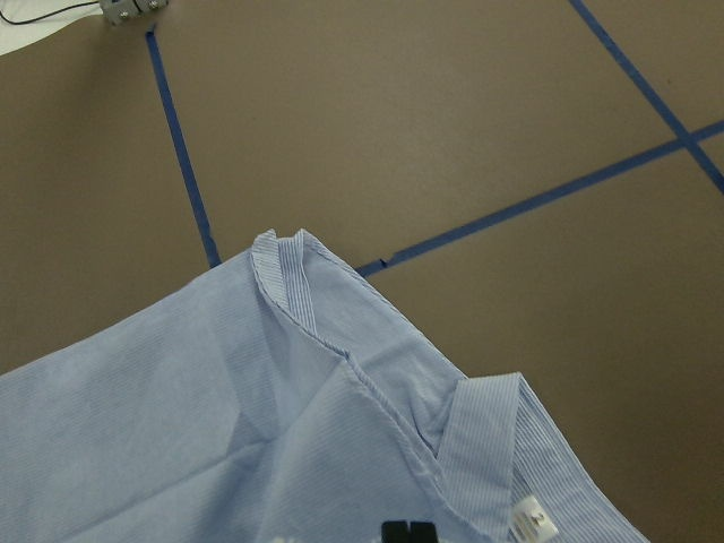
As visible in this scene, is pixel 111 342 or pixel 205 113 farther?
pixel 205 113

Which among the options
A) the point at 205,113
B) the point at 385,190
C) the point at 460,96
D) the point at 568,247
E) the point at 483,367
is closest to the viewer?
the point at 483,367

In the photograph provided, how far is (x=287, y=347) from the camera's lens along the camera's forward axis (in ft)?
1.269

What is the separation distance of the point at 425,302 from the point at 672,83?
289 millimetres

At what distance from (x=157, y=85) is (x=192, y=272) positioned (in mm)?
218

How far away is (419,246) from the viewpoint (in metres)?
0.414

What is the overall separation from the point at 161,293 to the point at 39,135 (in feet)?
0.785

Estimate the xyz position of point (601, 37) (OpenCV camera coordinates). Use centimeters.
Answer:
(21.6, -21.1, 47.4)

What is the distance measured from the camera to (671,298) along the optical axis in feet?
1.222

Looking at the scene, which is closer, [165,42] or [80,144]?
[80,144]

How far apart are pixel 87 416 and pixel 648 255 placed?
0.432 metres

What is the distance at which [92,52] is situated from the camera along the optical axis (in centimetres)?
55.5

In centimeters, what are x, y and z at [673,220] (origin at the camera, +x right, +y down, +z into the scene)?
(23.5, -3.8, 39.6)

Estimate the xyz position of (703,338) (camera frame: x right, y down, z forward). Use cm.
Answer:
(23.4, 4.7, 35.9)

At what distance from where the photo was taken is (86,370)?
0.400m

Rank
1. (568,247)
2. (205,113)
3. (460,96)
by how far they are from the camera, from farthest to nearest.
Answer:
(205,113), (460,96), (568,247)

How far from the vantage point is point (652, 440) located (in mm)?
337

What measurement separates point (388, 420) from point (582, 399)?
0.131 m

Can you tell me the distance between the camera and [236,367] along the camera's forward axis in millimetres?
389

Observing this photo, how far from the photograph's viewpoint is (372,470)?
1.116ft

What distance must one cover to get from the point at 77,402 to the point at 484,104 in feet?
1.343

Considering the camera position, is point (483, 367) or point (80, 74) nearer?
point (483, 367)

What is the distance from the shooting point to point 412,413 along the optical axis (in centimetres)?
36.1
